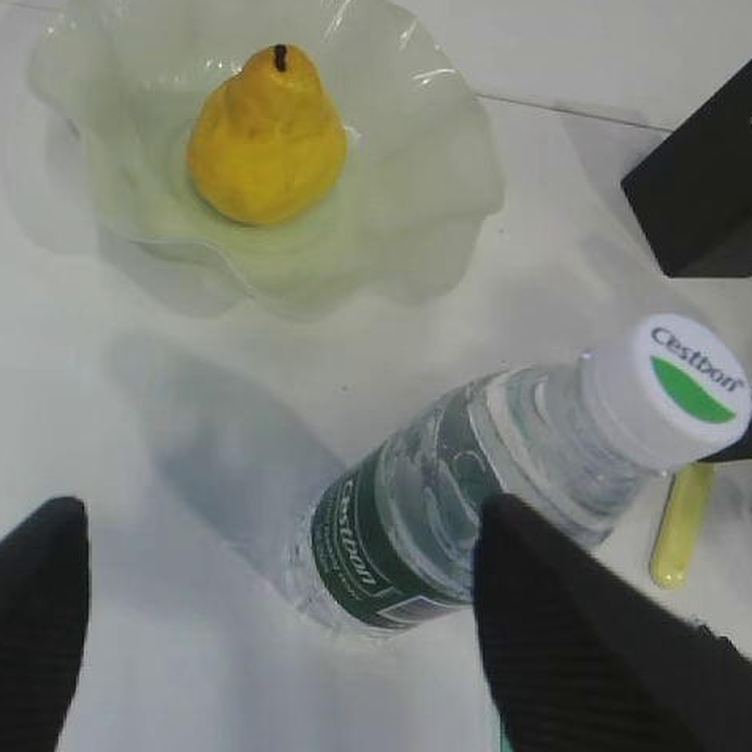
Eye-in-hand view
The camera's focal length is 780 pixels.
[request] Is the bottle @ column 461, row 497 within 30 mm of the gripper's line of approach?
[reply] No.
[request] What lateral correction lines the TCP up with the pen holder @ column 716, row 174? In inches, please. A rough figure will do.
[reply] 10 in to the right.
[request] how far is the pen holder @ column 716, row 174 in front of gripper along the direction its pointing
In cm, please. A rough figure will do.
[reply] About 34 cm.
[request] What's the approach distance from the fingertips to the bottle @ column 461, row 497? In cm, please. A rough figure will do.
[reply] About 8 cm.
